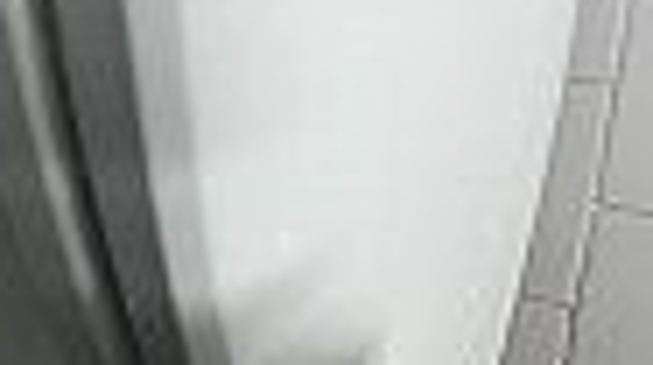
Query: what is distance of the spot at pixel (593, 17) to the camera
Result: About 16.9 inches
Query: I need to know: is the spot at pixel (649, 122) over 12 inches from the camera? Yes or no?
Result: Yes
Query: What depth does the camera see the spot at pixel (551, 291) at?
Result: About 18.9 inches
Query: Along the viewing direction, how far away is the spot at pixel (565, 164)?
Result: About 18.1 inches
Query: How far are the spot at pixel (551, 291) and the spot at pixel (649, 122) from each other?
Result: About 5.3 inches
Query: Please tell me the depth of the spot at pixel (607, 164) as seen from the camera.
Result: About 17.5 inches
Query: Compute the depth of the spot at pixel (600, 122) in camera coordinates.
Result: About 17.4 inches
